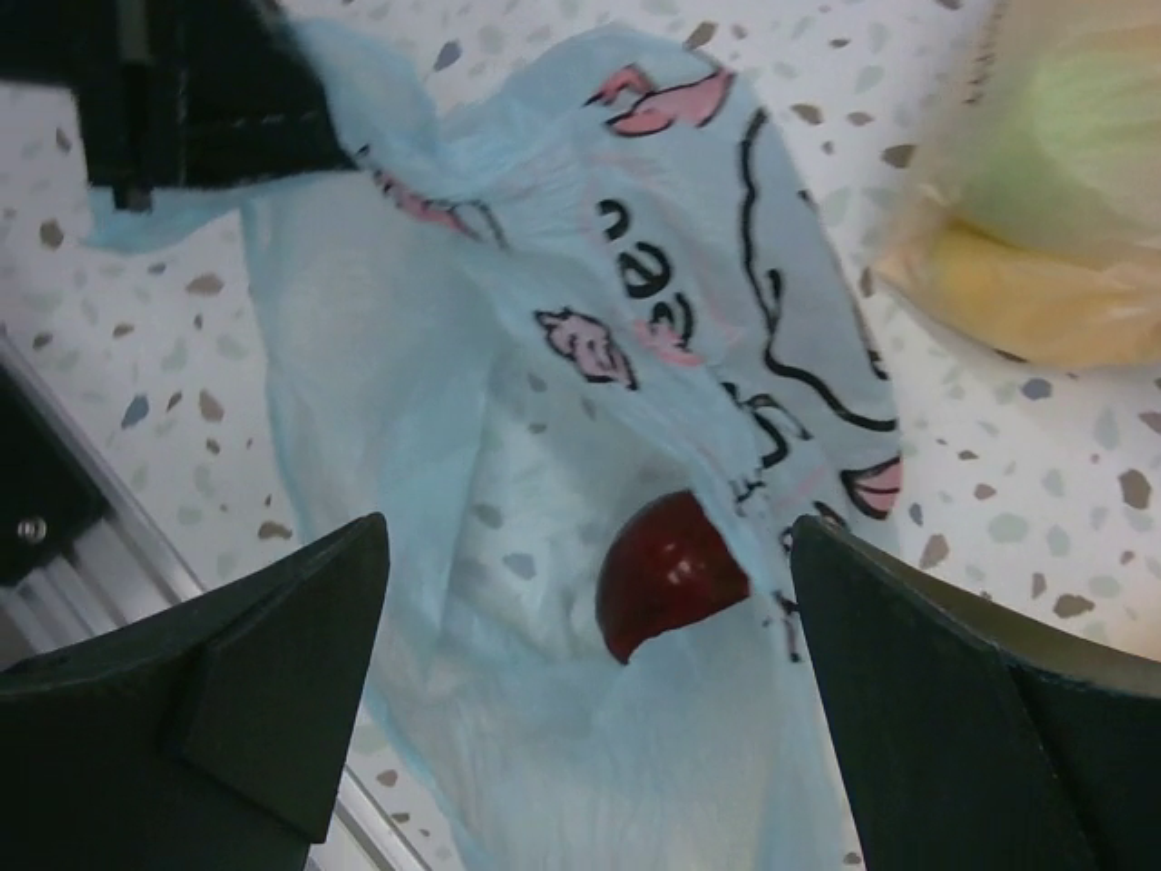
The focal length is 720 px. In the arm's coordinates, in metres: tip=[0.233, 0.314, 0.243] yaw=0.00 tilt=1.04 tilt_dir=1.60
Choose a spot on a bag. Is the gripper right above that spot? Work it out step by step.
Bag: at (599, 327)
Going straight down, the gripper lands at: (610, 551)
Offset right in the image: about -0.001 m
Offset up in the image: about 0.077 m
Image right, in the arm's axes = (cos(yaw), sin(yaw)) = (cos(0.00), sin(0.00)) = (1.000, 0.000)
Image up, in the arm's axes = (-sin(yaw), cos(yaw)) = (0.000, 1.000)
Move = offset right * image right + offset up * image up = -0.001 * (1.000, 0.000) + 0.077 * (0.000, 1.000) = (-0.001, 0.077) m
New position = tip + move = (0.233, 0.314) + (-0.001, 0.077) = (0.232, 0.391) m
Length of the move = sqrt((-0.001)^2 + 0.077^2) = 0.077 m
Lined up (within 0.02 m)? 0.077 >= 0.02, so no
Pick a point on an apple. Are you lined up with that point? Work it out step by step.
Apple: at (672, 572)
Going straight down, the gripper lands at: (610, 551)
Offset right in the image: about 0.027 m
Offset up in the image: about -0.009 m
Image right, in the arm's axes = (cos(yaw), sin(yaw)) = (cos(0.00), sin(0.00)) = (1.000, 0.000)
Image up, in the arm's axes = (-sin(yaw), cos(yaw)) = (0.000, 1.000)
Move = offset right * image right + offset up * image up = 0.027 * (1.000, 0.000) + (-0.009) * (0.000, 1.000) = (0.027, -0.009) m
New position = tip + move = (0.233, 0.314) + (0.027, -0.009) = (0.260, 0.305) m
Length of the move = sqrt(0.027^2 + (-0.009)^2) = 0.028 m
Lined up (within 0.02 m)? 0.028 >= 0.02, so no
